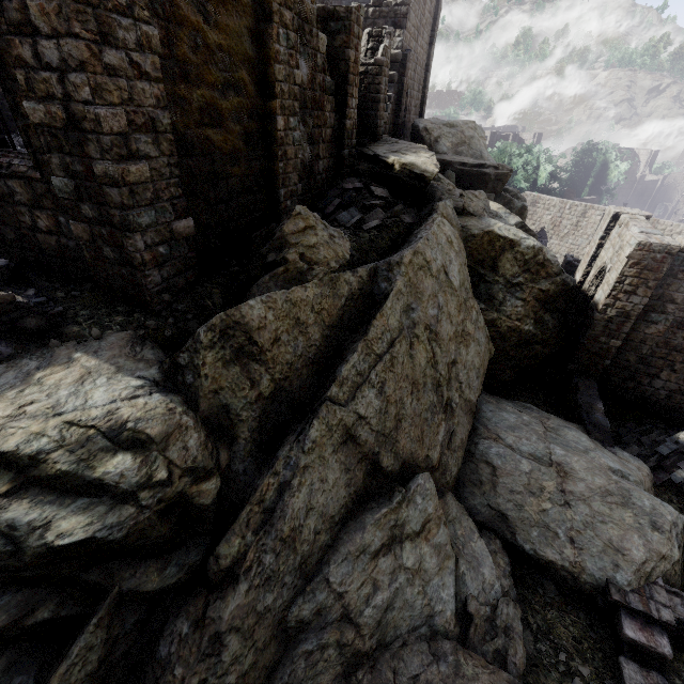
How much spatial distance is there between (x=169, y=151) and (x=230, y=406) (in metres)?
4.36

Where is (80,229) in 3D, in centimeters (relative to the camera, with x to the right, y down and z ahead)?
(-436, -188, 570)

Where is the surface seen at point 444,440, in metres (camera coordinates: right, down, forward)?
(2.83, 2.74, 9.47)

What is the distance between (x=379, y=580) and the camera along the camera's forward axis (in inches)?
244

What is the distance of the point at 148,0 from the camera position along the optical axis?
507 centimetres

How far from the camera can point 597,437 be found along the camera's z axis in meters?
12.1

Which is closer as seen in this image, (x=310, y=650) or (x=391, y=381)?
(x=310, y=650)

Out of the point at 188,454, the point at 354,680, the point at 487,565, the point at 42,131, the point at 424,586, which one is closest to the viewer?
the point at 188,454

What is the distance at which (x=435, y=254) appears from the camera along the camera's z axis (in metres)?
10.1

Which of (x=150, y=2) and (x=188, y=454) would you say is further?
(x=150, y=2)

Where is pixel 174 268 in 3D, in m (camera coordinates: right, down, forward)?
(-3.12, -1.37, 6.39)

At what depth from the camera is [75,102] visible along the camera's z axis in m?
4.55

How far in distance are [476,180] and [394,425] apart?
1857 centimetres

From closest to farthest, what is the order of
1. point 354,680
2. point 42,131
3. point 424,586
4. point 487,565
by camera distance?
point 42,131
point 354,680
point 424,586
point 487,565

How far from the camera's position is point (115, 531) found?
3.92 metres

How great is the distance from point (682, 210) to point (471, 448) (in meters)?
76.2

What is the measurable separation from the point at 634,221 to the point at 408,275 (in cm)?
1245

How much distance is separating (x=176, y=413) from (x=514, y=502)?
9590mm

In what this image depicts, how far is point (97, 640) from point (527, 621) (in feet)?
29.3

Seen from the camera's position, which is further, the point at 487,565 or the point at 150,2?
the point at 487,565

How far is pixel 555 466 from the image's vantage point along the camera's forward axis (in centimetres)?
1032

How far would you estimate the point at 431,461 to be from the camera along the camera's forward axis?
885 cm

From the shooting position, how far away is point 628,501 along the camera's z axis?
365 inches
